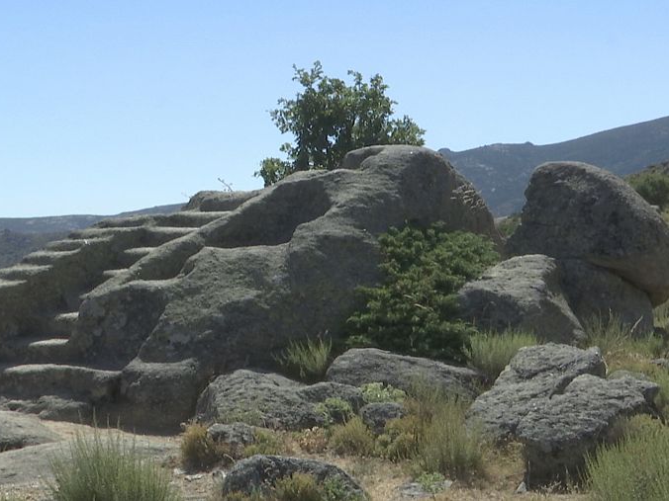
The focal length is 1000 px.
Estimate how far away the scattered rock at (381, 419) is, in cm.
815.6
